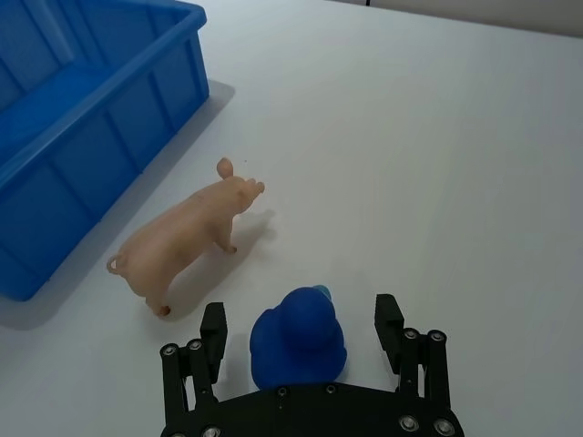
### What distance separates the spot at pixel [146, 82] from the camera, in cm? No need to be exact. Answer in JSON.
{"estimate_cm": 24}

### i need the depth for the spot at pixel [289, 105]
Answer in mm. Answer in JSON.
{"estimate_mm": 316}

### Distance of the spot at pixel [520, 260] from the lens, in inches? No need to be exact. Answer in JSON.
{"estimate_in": 9}

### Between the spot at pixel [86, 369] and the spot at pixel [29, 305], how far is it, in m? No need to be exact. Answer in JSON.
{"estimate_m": 0.06}

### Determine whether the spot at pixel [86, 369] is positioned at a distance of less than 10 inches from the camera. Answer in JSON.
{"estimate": true}

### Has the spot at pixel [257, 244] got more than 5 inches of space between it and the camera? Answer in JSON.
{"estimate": true}

